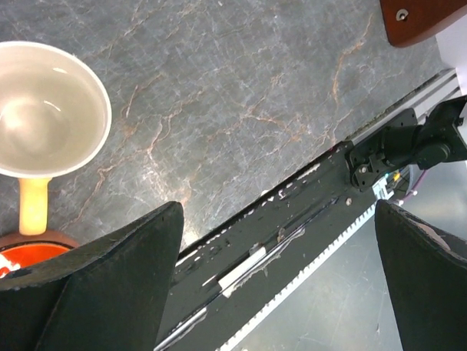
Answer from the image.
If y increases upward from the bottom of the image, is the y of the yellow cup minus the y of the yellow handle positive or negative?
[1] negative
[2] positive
[2] positive
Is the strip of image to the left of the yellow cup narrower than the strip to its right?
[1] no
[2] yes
[2] yes
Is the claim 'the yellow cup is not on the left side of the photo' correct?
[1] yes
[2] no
[2] no
